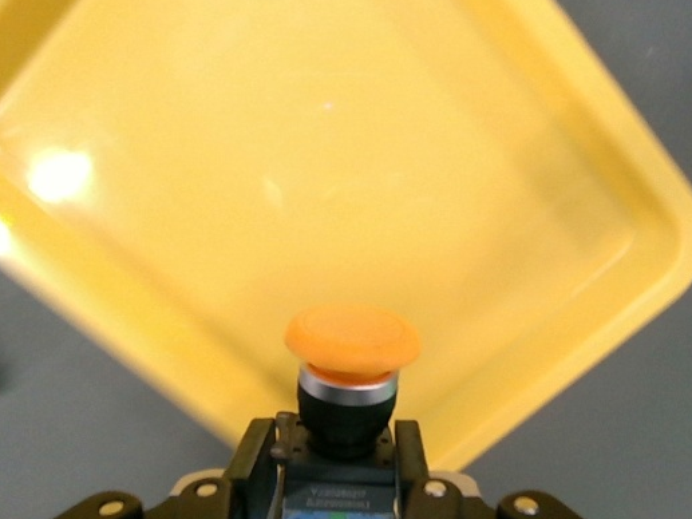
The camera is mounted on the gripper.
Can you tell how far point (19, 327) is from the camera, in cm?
~30.0 cm
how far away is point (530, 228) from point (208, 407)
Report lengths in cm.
~20.2 cm
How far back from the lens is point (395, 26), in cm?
~25.3 cm
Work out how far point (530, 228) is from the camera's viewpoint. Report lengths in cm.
~28.4 cm
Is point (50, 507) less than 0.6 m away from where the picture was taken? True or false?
true
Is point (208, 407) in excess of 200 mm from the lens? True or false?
true
